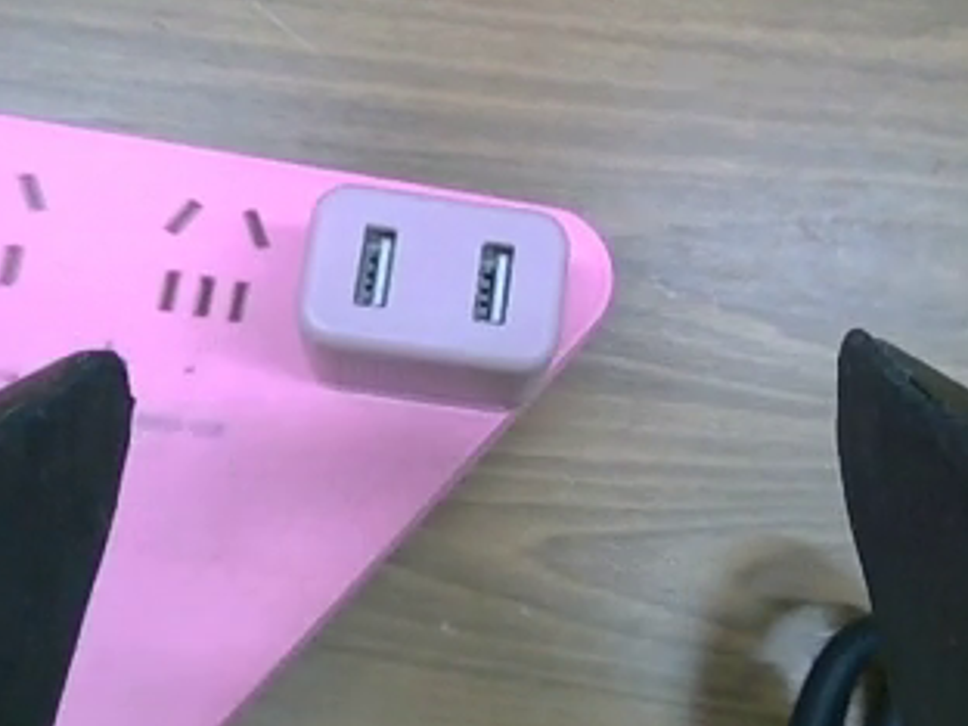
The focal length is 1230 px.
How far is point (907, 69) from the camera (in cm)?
27.9
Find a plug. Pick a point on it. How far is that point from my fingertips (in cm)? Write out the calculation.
Where the fingertips would meet: pixel (477, 375), depth ~ 14.9 cm
Plug: pixel (429, 293), depth ~ 18.9 cm
Ahead = object depth - fingertip depth = 18.9 - 14.9 = 4.0 cm
Right of the fingertips ~ -0.9 cm
Down from the fingertips ~ -0.7 cm
Total distance = sqrt(ahead**2 + right**2 + down**2) = sqrt(4.0**2 + (-0.9)**2 + (-0.7)**2) = 4.2 cm
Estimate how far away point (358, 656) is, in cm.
25.2
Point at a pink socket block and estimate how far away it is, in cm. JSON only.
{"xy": [1, 246], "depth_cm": 21.8}
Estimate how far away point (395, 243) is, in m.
0.190
